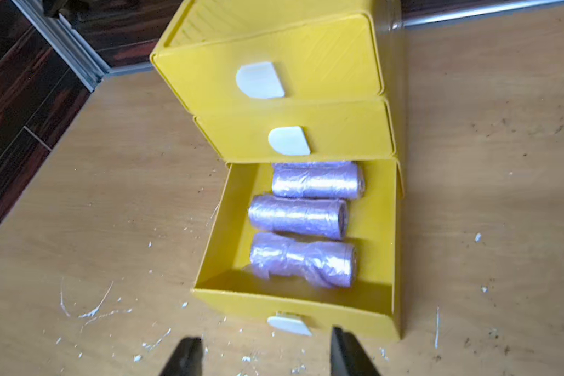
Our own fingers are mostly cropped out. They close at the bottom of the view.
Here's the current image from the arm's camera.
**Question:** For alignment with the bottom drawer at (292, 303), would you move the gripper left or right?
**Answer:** right

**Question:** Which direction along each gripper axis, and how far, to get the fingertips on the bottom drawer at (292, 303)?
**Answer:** right: 2.8 centimeters / down: 15.8 centimeters / forward: 15.6 centimeters

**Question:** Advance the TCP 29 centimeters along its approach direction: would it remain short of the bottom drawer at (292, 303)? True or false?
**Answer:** false

